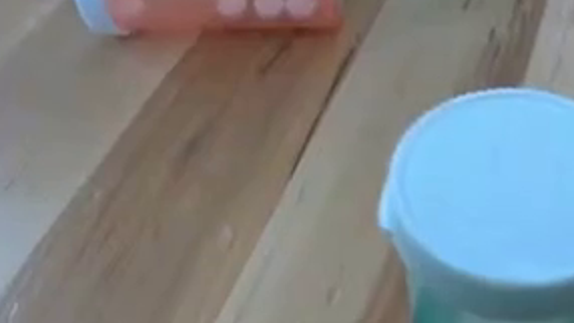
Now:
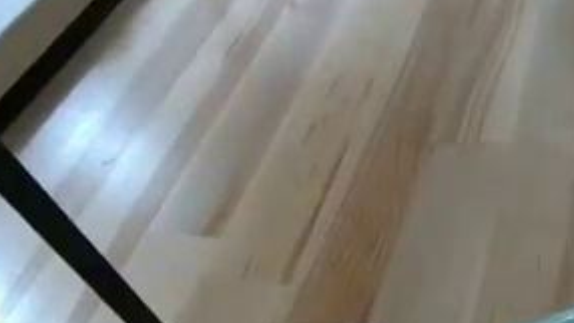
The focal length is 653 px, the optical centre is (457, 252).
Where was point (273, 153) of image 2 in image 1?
out of view
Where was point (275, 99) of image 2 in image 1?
out of view
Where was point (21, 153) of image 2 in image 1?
out of view
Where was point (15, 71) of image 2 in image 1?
out of view
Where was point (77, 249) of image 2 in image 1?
out of view
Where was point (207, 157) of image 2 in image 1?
out of view
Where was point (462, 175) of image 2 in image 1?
out of view
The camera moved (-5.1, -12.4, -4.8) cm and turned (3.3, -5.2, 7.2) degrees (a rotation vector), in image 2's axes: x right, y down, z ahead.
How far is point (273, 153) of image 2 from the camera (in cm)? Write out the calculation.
In image 1: out of view, so can't triangulate
Depth by eye ~ 35.2 cm
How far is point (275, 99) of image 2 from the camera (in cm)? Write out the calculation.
In image 1: out of view, so can't triangulate
Depth by eye ~ 38.2 cm
